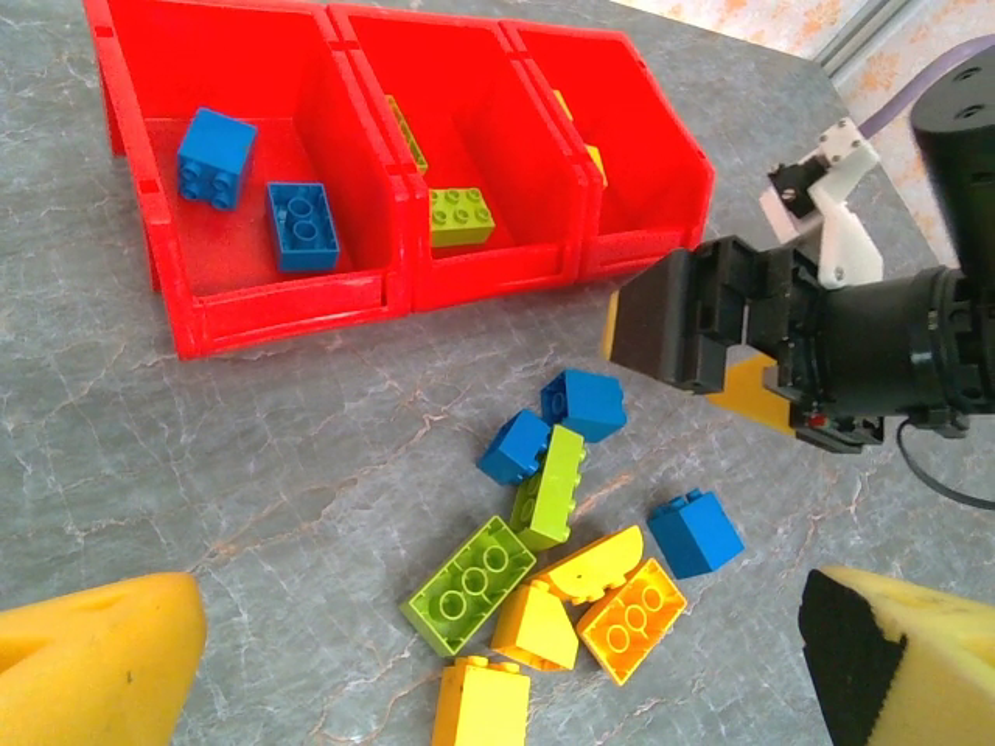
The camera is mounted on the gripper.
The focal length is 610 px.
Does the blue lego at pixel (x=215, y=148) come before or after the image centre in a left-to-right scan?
Before.

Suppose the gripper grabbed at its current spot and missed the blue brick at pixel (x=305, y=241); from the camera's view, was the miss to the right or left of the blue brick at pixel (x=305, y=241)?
Right.

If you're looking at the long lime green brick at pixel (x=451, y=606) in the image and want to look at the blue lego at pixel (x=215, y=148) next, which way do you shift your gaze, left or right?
Left.

